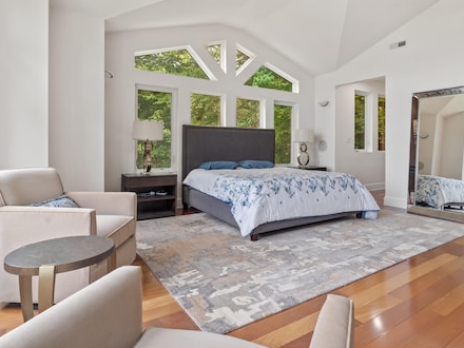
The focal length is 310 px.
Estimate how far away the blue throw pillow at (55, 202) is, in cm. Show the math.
Opposite edges: (30, 205), (79, 205)
Actual span ~ 37.5 cm
Apparent span = 79 - 30 = 49 px
Distance from the camera = focal length * actual span / apparent span = 310 * 37.5 / 49 = 237.2 cm
